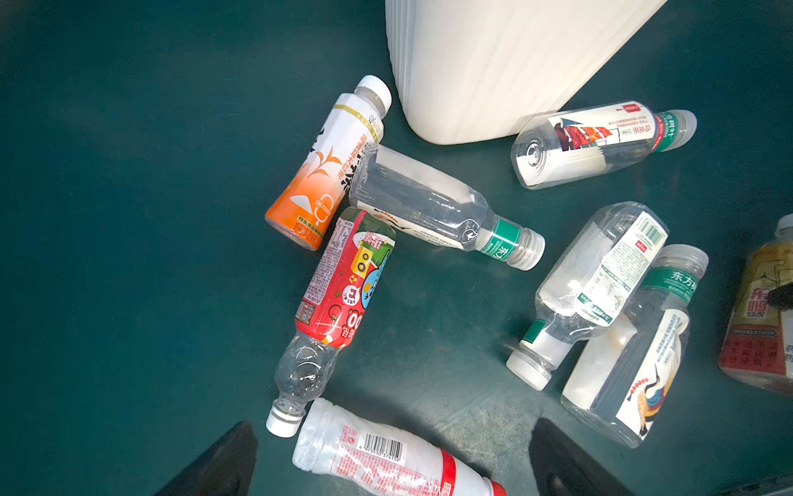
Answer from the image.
Input: is the orange-and-white bottle located at 301,212 more right than the gripper fingers
Write 1 for yes and 0 for no.
Output: 0
Input: please estimate depth for the orange-and-white bottle located at 301,212
No need to be exact.
Output: 10in.
